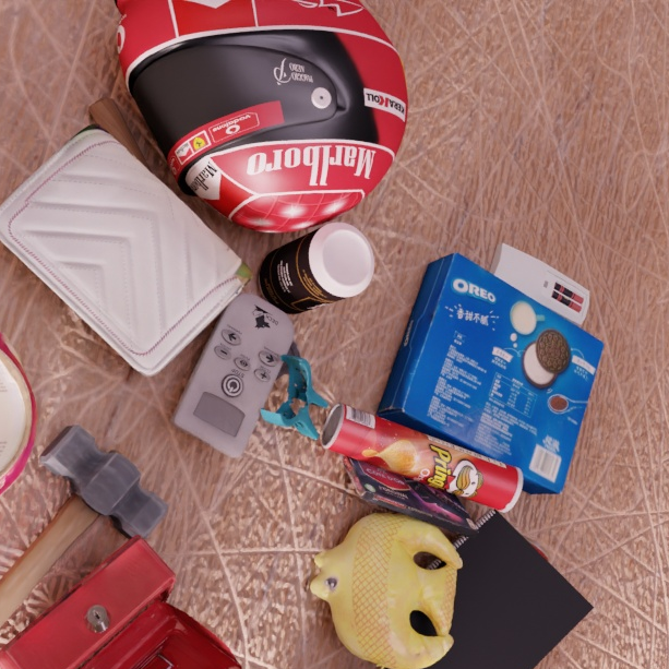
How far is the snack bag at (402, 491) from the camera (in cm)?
106.2
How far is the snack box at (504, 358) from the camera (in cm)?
113.2
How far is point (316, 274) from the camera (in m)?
0.956
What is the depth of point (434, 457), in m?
1.033
